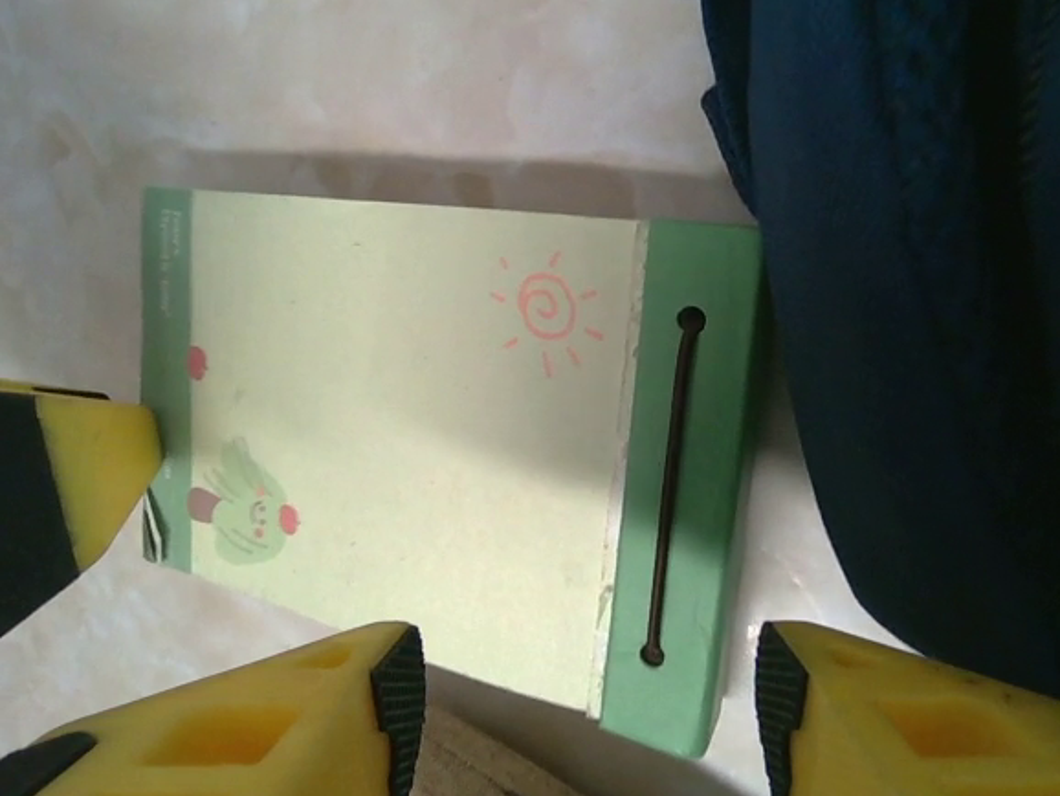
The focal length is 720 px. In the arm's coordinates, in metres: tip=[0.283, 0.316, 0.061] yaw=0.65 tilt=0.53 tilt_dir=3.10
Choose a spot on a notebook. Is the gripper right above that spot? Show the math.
Notebook: at (459, 422)
Spot straight below the gripper: (667, 575)
Offset right in the picture ~ -0.042 m
Offset up in the picture ~ 0.023 m
Picture right, in the arm's axes = (cos(yaw), sin(yaw)) = (cos(0.65), sin(0.65)) = (0.796, 0.605)
Picture up, in the arm's axes = (-sin(yaw), cos(yaw)) = (-0.605, 0.796)
Move = offset right * picture right + offset up * picture up = -0.042 * (0.796, 0.605) + 0.023 * (-0.605, 0.796) = (-0.047, -0.007) m
New position = tip + move = (0.283, 0.316) + (-0.047, -0.007) = (0.236, 0.309) m
Length of the move = sqrt((-0.047)**2 + (-0.007)**2) = 0.048 m
Lined up (within 0.02 m)? 0.048 >= 0.02, so no
